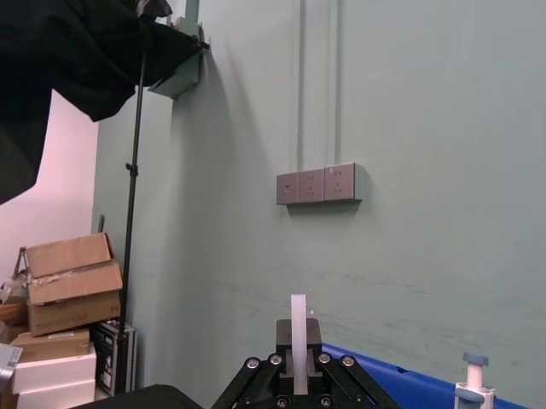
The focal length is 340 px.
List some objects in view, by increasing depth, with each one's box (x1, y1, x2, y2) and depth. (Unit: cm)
blue plastic bin: [322, 344, 527, 409]; 31.1 cm
wall power socket: [276, 163, 366, 205]; 80.1 cm
black cloth: [0, 0, 200, 204]; 104.5 cm
black light stand: [114, 51, 146, 395]; 121.4 cm
white box: [13, 343, 96, 394]; 145.9 cm
cardboard box: [11, 328, 90, 363]; 155.5 cm
cardboard box: [23, 233, 122, 337]; 161.5 cm

